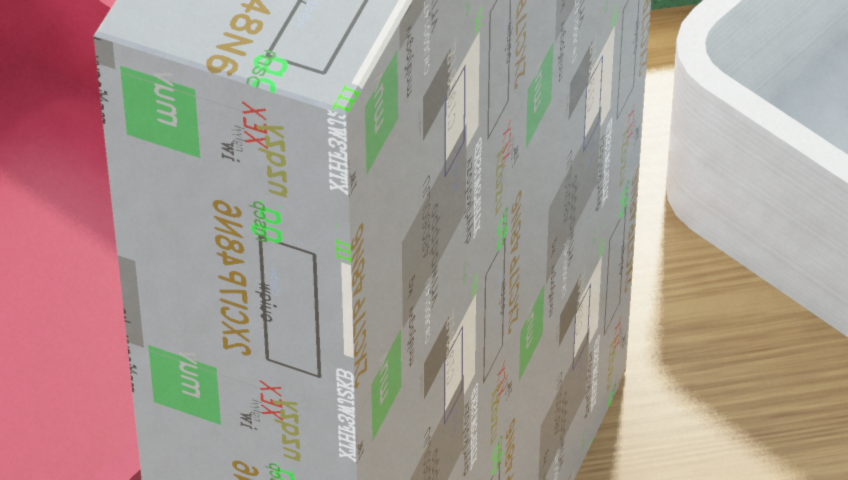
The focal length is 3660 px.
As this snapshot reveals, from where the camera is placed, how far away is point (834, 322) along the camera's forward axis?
41.38 inches

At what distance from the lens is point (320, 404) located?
771mm

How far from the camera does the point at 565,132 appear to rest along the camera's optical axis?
87.5 centimetres

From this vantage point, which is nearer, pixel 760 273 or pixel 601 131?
pixel 601 131

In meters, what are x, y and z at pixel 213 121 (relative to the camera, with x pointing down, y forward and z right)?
(-0.023, 0.712, -0.041)

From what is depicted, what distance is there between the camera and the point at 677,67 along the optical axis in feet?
3.406

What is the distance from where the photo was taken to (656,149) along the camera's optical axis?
109.5 cm

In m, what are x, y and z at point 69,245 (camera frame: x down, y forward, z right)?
(0.002, 1.069, -0.103)

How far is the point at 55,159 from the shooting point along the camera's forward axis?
1.089 meters

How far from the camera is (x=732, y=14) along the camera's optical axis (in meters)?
1.048

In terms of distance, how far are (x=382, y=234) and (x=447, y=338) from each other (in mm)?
85

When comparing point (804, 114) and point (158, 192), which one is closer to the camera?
point (158, 192)

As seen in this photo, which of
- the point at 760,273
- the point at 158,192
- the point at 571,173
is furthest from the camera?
the point at 760,273

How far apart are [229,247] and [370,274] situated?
2.9 cm

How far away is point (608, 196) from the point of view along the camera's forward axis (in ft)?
3.101

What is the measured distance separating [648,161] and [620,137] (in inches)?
6.14

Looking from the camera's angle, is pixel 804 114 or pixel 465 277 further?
pixel 804 114

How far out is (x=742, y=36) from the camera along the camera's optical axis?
1.062 metres

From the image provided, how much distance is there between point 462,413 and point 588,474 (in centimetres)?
16.4

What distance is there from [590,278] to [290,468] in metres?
0.181

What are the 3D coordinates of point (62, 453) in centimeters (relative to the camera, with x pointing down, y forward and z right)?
(6.0, 102.2, -10.1)

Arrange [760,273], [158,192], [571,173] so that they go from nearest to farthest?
[158,192] → [571,173] → [760,273]

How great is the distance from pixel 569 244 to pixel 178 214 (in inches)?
7.78
